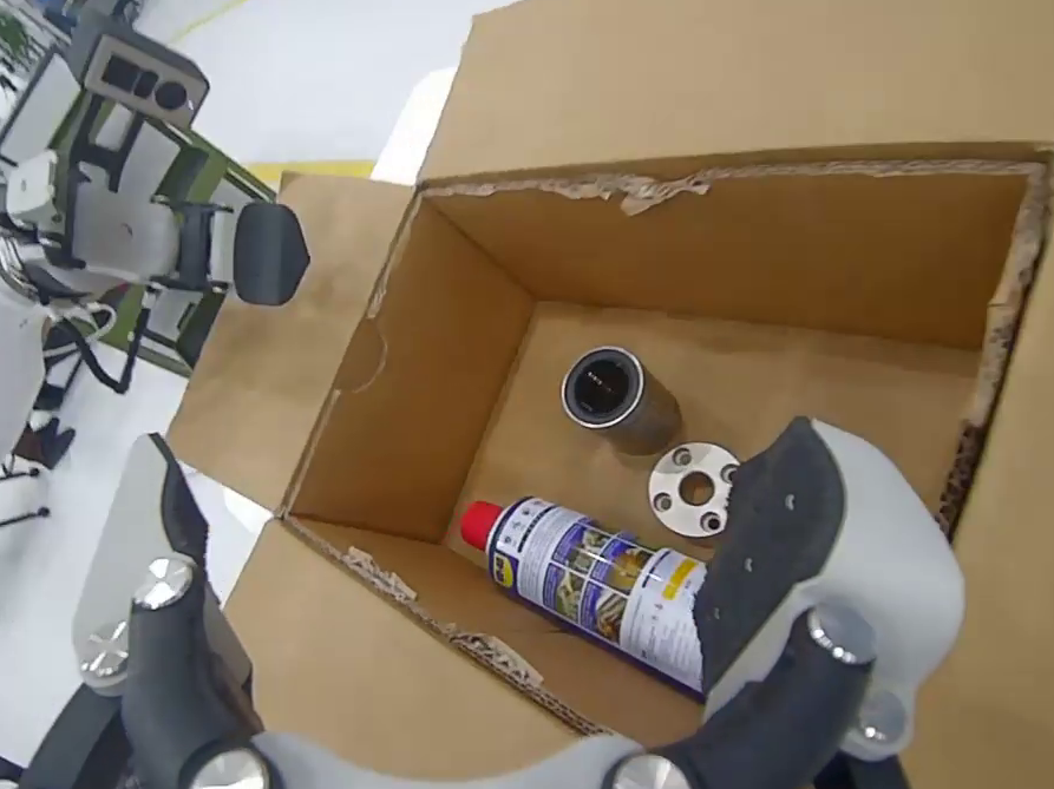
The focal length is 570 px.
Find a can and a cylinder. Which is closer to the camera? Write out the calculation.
Can: pixel (606, 579), depth ≈ 29.7 cm
Cylinder: pixel (610, 399), depth ≈ 35.1 cm
Compare the depths: 29.7 < 35.1
Answer: can
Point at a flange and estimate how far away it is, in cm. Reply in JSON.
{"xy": [692, 490], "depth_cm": 33.4}
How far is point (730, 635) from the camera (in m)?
0.082
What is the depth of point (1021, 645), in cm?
13.6
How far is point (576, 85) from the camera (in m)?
0.289
